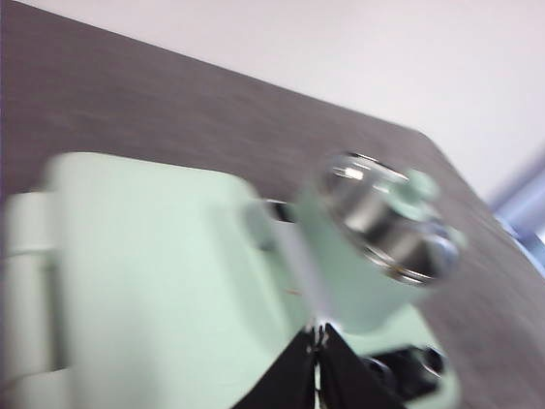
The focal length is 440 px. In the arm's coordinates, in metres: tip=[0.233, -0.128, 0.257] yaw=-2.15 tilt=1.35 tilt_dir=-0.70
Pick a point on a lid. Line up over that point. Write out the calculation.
Lid: at (379, 207)
Where the gripper would land: below the image
Gap right in the image ≈ 0.096 m
Gap up in the image ≈ 0.236 m
Image right, in the arm's axes = (cos(yaw), sin(yaw)) = (cos(-2.15), sin(-2.15)) = (-0.547, -0.837)
Image up, in the arm's axes = (-sin(yaw), cos(yaw)) = (0.837, -0.547)
Move = gap right × image right + gap up × image up = 0.096 × (-0.547, -0.837) + 0.236 × (0.837, -0.547) = (0.145, -0.209) m
Goal = tip + move = (0.233, -0.128) + (0.145, -0.209) = (0.378, -0.337) m
Distance to move = √(0.145² + (-0.209)²) = 0.254 m
Lined up to begin with (within 0.02 m)? 0.254 ≥ 0.02, so no
